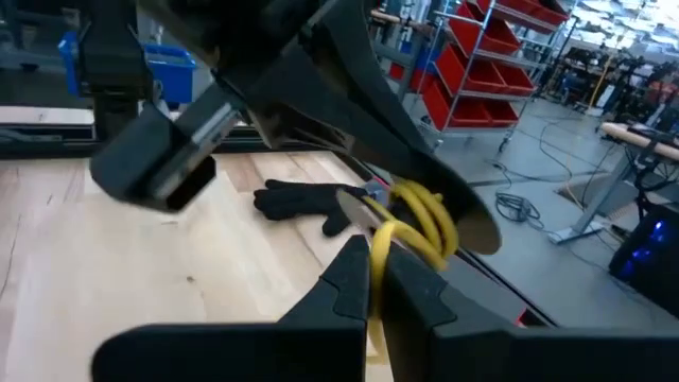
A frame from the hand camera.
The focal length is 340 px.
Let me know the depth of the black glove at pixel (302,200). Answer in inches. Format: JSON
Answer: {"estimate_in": 19.0}
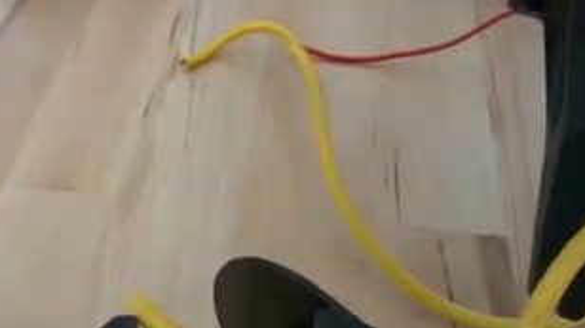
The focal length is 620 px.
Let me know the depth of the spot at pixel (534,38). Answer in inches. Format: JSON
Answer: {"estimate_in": 11.7}
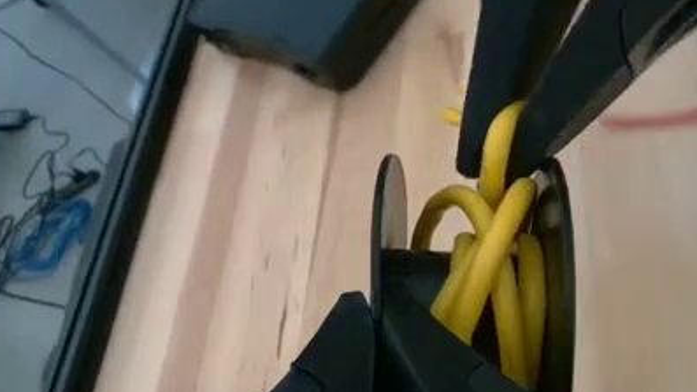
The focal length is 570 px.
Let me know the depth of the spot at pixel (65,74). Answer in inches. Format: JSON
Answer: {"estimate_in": 93.7}
